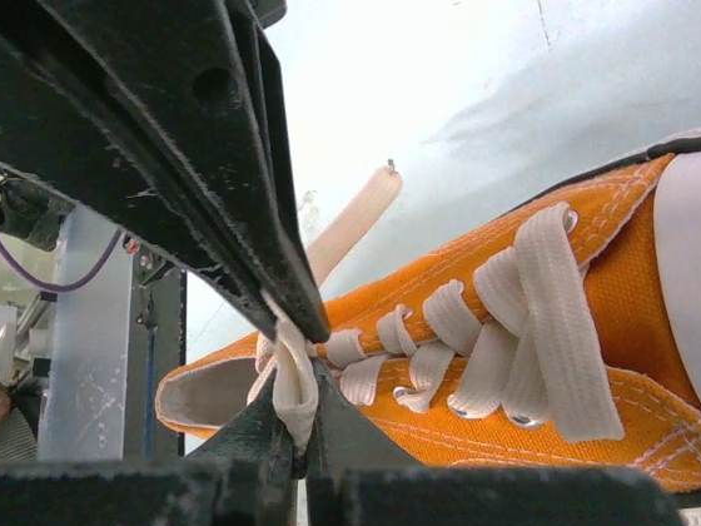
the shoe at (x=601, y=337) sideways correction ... 0.065 m right
